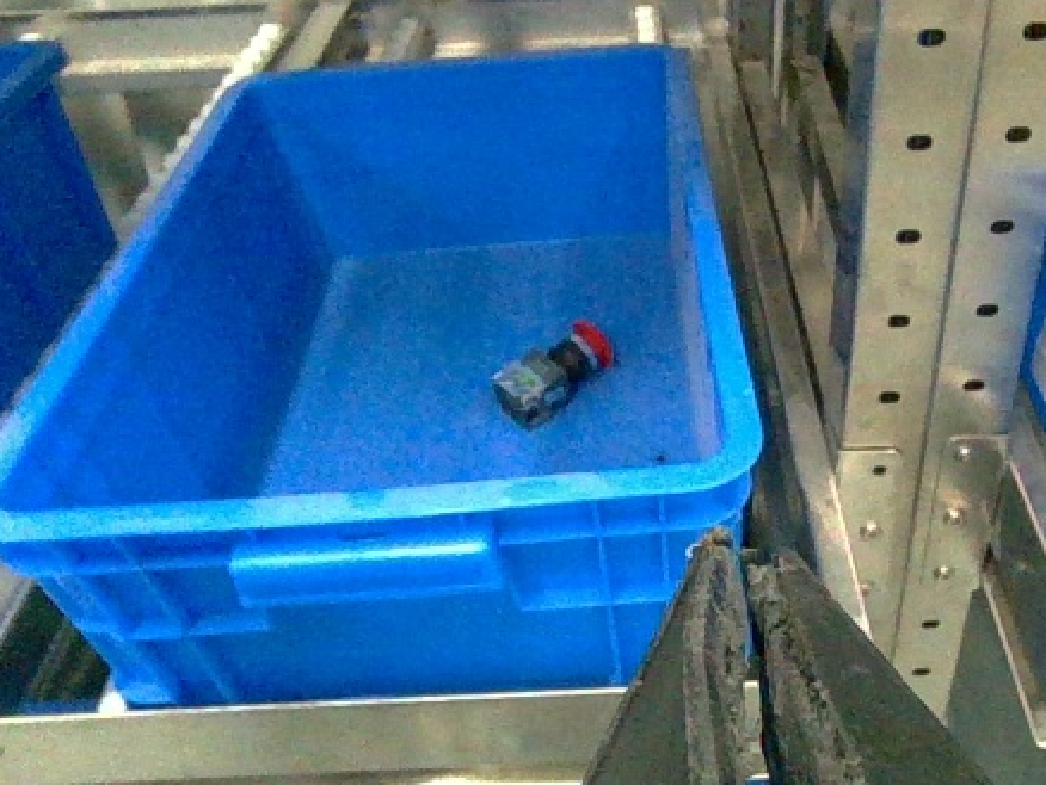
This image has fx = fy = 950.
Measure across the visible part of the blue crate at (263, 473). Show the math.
Real size ≈ 32.8 cm
Opposite edges: (17, 408), (743, 358)
Size in pixels = √((743 − 17)² + (408 − 358)²) = 728 px
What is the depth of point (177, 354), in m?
0.55
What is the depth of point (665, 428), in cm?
60.9
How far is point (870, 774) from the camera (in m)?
0.07
